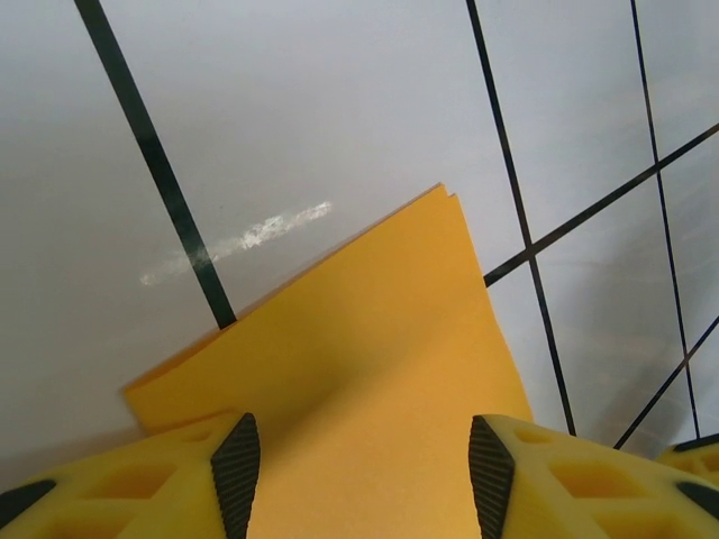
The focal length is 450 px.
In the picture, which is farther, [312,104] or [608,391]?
[608,391]

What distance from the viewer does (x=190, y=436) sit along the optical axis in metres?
0.079

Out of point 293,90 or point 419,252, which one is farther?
point 419,252

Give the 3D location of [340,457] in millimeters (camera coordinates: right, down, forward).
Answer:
(-4, 46, 109)

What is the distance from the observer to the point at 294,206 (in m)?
0.100

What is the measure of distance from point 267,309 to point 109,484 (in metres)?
0.043

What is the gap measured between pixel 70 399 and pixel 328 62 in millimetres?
87

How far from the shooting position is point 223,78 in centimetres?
9.0

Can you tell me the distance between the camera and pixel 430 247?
0.403 feet

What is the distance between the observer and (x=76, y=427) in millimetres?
78

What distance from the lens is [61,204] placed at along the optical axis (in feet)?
0.247

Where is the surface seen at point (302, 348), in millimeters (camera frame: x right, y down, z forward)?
(-13, 18, 102)

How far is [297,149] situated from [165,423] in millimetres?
63

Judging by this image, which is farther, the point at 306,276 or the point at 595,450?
the point at 306,276

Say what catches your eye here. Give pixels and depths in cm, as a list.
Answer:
- sheet (382,382): 11.5 cm

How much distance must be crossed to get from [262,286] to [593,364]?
0.141 m

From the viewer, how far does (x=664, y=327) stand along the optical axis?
20.8cm

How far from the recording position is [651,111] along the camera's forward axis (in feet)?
0.631
